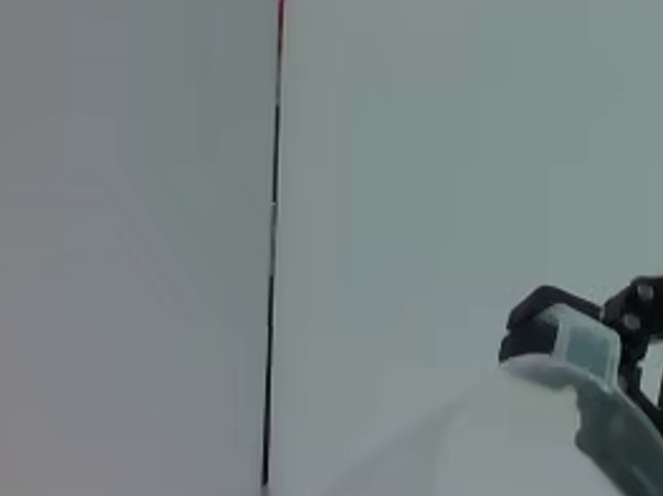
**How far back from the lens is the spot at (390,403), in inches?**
36.7 in

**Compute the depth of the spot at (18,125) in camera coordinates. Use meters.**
0.702 m

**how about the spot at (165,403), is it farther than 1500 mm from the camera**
no

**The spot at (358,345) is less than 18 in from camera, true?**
no

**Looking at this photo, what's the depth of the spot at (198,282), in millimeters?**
866 mm

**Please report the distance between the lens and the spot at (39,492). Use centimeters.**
74.3 cm

